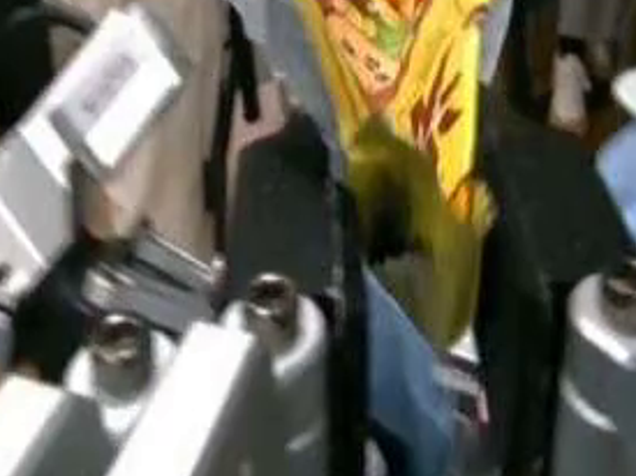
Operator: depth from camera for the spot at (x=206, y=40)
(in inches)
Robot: 45.2
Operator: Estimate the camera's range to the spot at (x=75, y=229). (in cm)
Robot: 23.6
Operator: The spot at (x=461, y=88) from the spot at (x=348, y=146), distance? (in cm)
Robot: 1.8
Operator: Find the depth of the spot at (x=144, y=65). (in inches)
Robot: 9.2
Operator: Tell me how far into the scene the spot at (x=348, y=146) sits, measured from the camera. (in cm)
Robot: 11.1
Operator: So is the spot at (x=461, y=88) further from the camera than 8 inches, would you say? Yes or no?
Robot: No.
